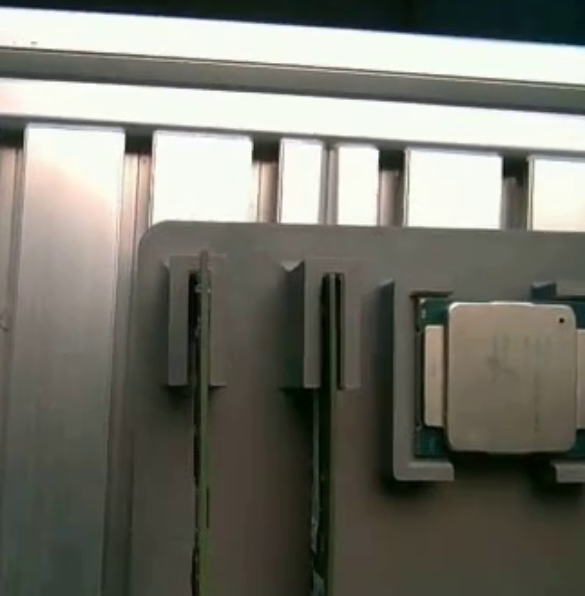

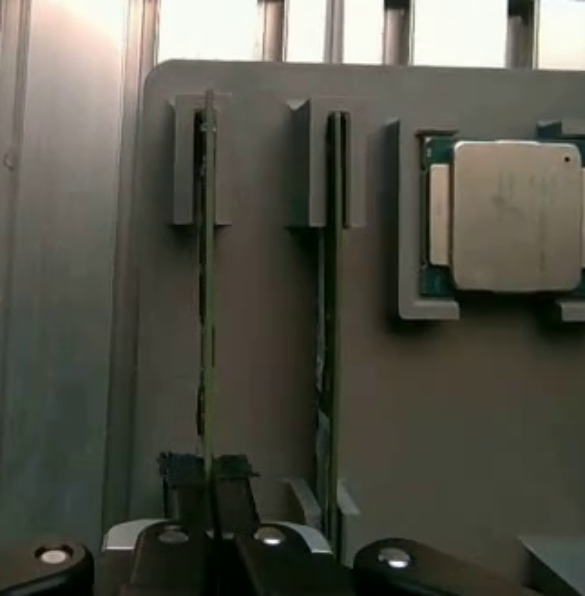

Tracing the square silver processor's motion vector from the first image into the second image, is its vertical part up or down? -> Up.
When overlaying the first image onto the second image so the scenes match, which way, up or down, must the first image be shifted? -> Up.
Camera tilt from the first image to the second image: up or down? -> Down.
